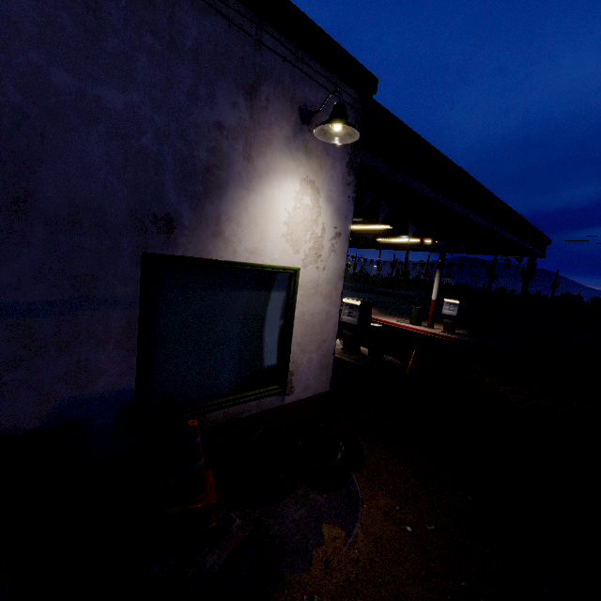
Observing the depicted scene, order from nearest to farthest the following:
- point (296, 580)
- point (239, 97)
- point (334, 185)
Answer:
1. point (296, 580)
2. point (239, 97)
3. point (334, 185)

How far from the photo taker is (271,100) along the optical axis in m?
3.02

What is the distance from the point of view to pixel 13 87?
1834 mm

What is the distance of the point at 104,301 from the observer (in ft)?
7.68

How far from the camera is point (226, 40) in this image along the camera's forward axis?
263 centimetres

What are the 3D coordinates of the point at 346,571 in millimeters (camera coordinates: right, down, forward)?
(395, 2351, 2607)

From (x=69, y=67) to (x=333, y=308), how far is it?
3.40m

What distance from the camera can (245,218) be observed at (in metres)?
3.04

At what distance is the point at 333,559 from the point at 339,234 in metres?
3.48

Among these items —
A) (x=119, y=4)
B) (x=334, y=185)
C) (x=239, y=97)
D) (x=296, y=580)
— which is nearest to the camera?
(x=119, y=4)

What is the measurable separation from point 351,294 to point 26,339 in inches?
1059

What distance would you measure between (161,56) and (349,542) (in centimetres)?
452

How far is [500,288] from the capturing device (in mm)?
66250

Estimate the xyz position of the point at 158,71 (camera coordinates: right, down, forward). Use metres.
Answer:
(-1.10, -1.77, 2.32)

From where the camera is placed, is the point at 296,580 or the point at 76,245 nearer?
the point at 76,245

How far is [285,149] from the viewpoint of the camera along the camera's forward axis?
3.23 meters

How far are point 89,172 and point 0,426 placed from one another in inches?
73.4

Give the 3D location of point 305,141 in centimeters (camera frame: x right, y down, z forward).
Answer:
(6, -179, 338)

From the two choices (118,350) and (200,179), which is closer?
(118,350)

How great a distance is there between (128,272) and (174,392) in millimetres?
1219

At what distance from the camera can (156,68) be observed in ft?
7.58

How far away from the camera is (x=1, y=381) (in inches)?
79.5

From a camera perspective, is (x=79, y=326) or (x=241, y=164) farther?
(x=241, y=164)
